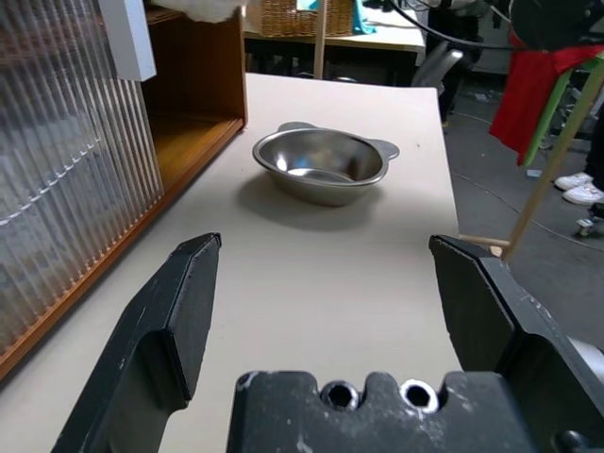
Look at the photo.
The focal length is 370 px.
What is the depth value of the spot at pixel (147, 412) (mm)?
~68 mm
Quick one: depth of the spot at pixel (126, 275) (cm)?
~29.2 cm
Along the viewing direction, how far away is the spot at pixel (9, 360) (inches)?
~8.6 in
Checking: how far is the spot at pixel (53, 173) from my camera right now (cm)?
~23.0 cm
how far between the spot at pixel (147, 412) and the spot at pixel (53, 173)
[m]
~0.217 m
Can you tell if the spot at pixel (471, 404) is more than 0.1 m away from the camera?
nope
